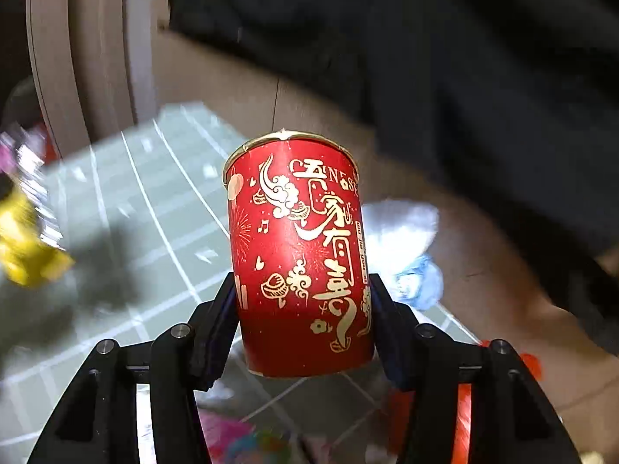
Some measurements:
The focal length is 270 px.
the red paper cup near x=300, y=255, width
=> 0.049 meters
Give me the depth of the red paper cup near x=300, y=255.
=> 0.084 meters
